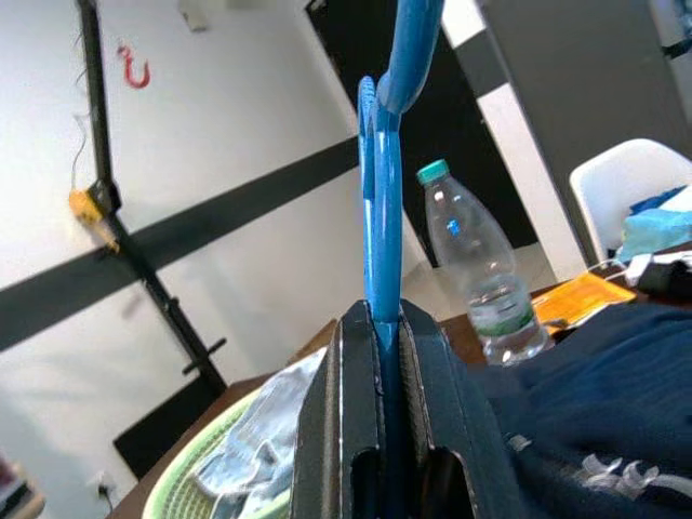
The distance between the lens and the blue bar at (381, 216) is 3.8 in.
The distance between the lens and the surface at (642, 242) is 38.6 in.
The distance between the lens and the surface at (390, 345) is 3.6 in.
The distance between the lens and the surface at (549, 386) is 11.9 in.
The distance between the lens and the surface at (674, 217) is 38.4 in.
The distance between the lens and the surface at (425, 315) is 3.7 in.
